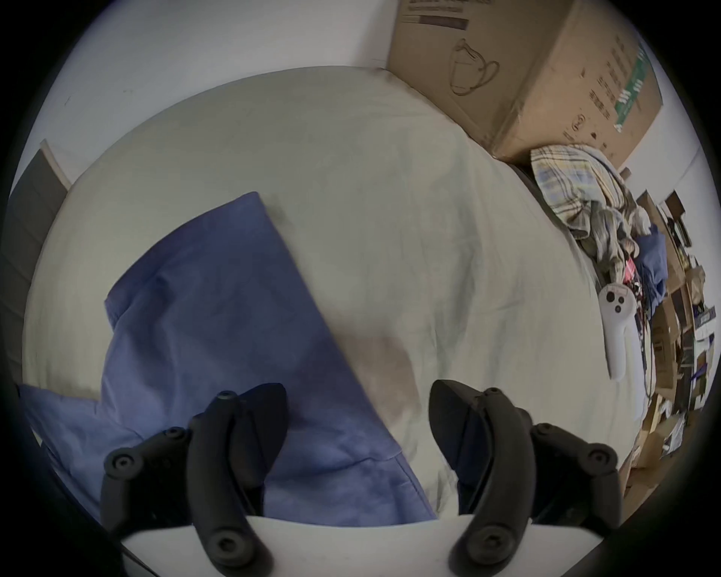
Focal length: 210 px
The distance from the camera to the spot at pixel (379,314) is 132 millimeters.
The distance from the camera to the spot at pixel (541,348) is 133 millimeters.
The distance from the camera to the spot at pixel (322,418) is 103 millimeters.
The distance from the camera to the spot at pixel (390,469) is 91 millimeters.
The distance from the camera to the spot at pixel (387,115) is 249 millimeters.
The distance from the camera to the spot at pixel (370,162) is 191 millimeters.
